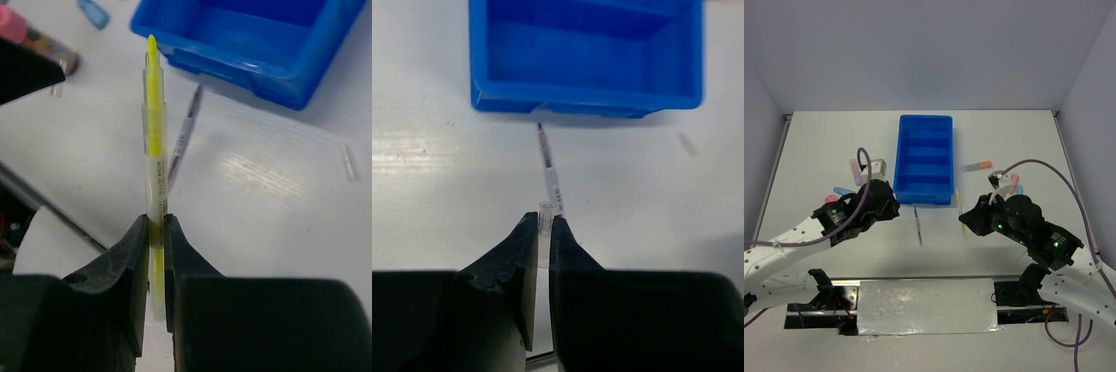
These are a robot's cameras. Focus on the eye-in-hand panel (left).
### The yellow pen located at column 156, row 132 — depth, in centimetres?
Depth: 12.0 centimetres.

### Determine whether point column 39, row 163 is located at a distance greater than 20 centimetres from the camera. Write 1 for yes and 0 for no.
1

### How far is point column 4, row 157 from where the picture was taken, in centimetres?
Around 52.4 centimetres.

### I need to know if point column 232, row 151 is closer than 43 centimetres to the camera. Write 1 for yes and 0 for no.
1

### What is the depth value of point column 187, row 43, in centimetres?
29.2 centimetres, roughly.

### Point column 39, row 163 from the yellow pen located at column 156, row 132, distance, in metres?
~0.426 metres

